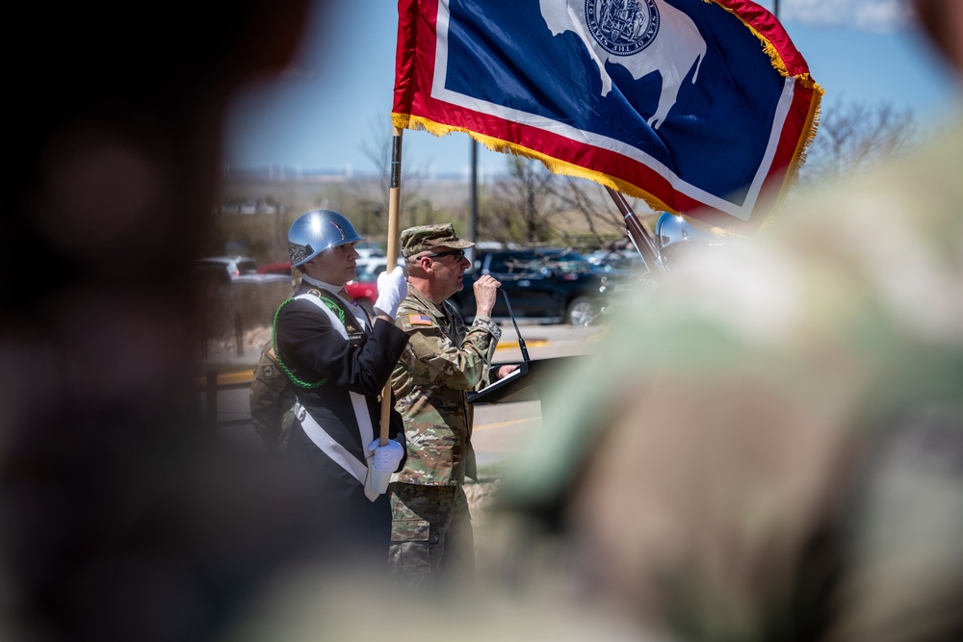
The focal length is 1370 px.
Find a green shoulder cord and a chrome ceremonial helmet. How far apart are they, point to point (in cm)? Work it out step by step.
Green shoulder cord: pixel (278, 352), depth ≈ 461.8 cm
Chrome ceremonial helmet: pixel (318, 235), depth ≈ 479.1 cm
Gap in the image plane ≈ 42.3 cm
Depth gap = 479.1 − 461.8 = 17.3 cm
Straight-line distance = √(gap in the image plane² + depth gap²) = √(42.3² + 17.3²) = 45.7 cm
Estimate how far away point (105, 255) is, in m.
2.58
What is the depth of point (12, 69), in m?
2.55
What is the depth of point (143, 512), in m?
2.68
